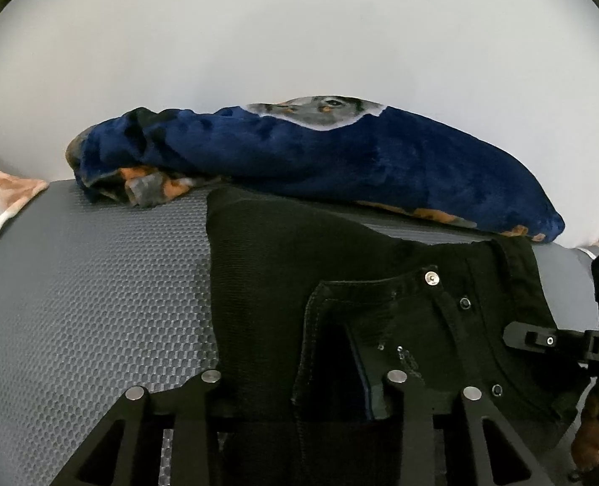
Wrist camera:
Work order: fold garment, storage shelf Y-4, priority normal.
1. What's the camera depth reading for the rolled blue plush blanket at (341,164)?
22.7cm
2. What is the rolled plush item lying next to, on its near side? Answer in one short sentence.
It is lying next to a folded dark garment.
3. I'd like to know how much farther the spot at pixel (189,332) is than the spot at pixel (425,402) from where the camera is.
8.4cm
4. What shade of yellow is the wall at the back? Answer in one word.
White
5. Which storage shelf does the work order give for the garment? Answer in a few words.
Shelf Y-4
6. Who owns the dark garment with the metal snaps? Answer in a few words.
The photo can't tell.
